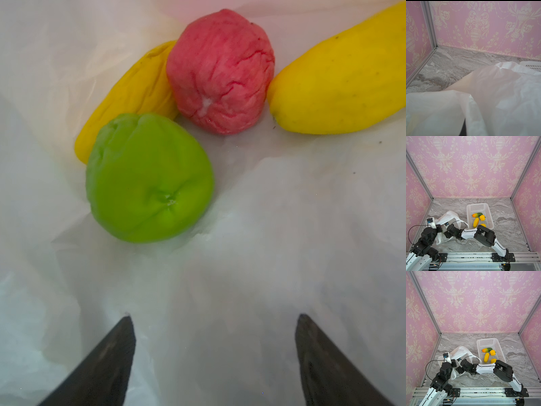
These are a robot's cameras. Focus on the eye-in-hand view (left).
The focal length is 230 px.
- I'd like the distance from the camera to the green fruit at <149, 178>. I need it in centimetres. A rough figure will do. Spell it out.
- Twelve centimetres
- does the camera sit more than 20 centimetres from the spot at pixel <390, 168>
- No
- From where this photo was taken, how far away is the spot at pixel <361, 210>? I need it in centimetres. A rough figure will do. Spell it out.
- Thirteen centimetres
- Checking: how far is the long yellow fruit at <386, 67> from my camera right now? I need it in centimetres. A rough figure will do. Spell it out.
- Eleven centimetres
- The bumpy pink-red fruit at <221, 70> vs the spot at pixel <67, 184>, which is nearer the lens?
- The bumpy pink-red fruit at <221, 70>
